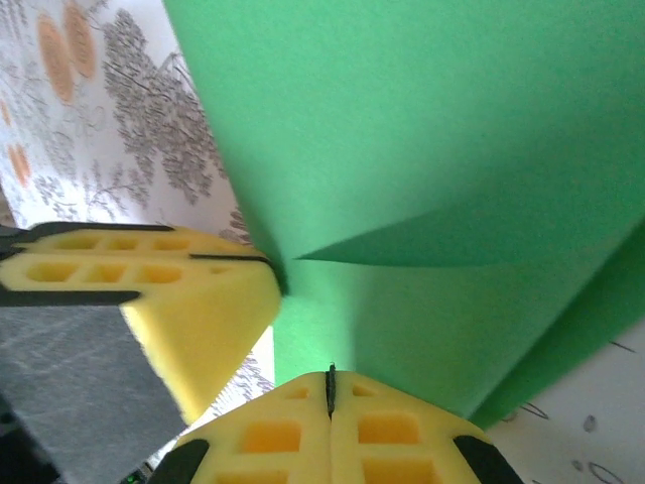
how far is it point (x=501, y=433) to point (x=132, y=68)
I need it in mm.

It's about 155 millimetres.

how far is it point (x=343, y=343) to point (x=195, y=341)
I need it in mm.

It's about 34 millimetres.

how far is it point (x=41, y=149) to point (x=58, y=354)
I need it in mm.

It's about 253 millimetres.

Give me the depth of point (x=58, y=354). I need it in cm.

I'd estimate 7.7 centimetres.

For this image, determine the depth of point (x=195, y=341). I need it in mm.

That's 87 millimetres.

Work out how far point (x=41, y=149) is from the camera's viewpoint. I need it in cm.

Maybe 26.8 centimetres.

